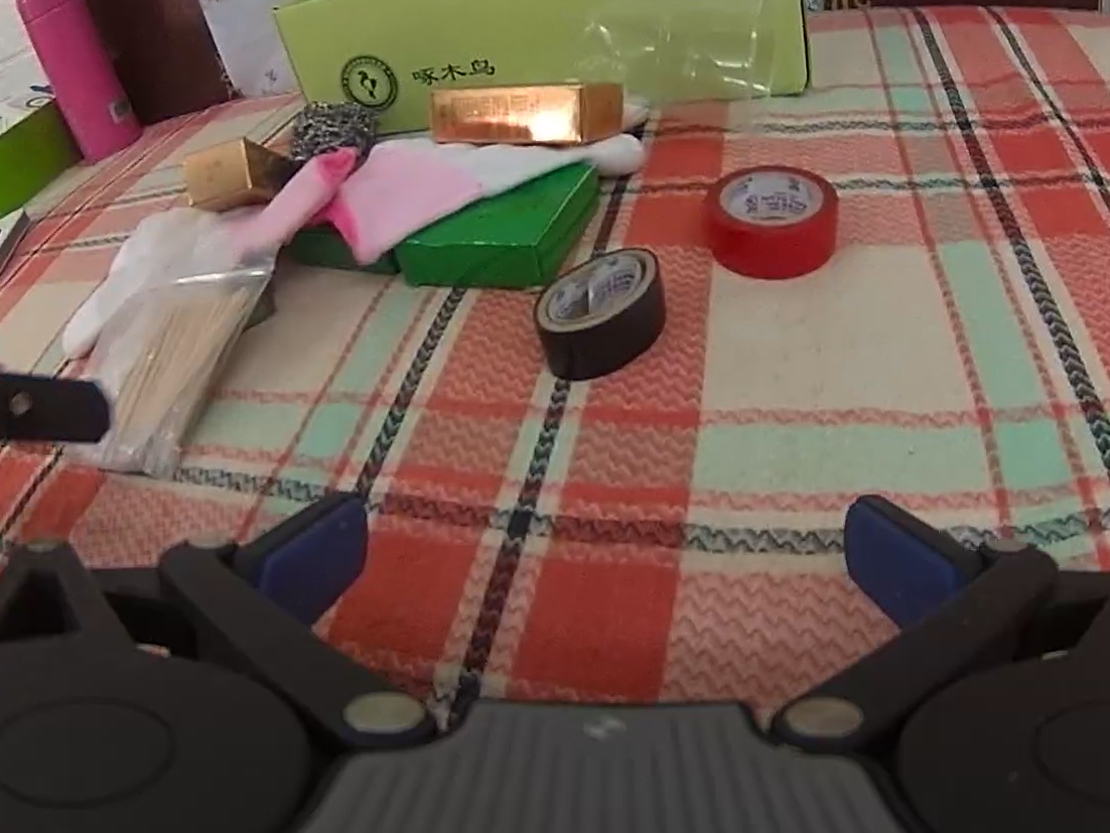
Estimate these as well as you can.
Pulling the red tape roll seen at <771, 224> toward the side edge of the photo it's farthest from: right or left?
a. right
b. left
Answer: b.
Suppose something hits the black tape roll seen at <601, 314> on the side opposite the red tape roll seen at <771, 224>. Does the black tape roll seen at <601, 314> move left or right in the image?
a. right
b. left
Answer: a.
